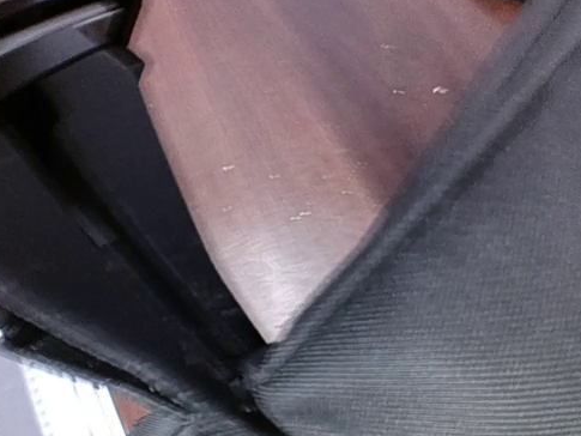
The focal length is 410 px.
1. How much distance separates the camera from the spot at <186, 346>?
Around 6.4 cm
2. Length of the straight line joining the spot at <186, 346> and the spot at <369, 387>?
Around 3.1 cm
3. Figure out whether the spot at <346, 120> or the spot at <531, 345> is nearer the camera.
The spot at <531, 345>
4. What's the depth to the spot at <369, 387>?
Around 5.6 cm
5. How far does the spot at <103, 85> lie from the point of view of this shot?
Around 6.5 cm
6. Which is closest to the camera between the spot at <215, 139> and the spot at <297, 393>?
The spot at <297, 393>
